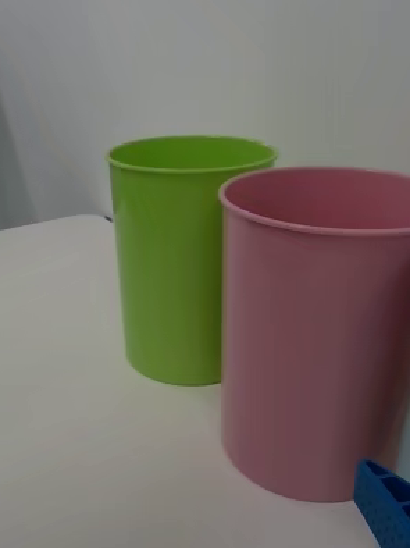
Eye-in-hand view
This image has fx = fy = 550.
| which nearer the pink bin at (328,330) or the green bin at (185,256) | The pink bin. |
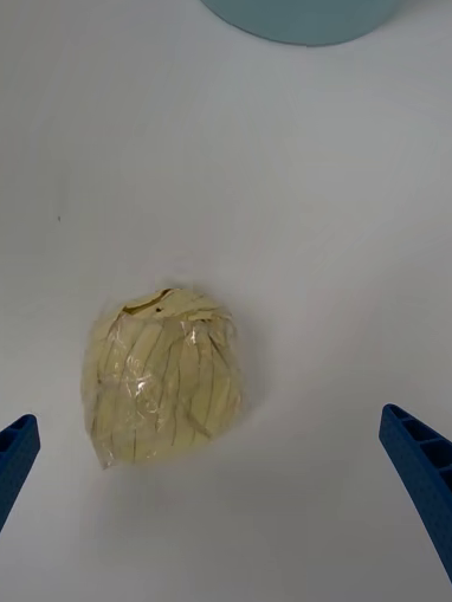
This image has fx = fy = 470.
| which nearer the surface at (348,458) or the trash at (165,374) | The trash at (165,374). |
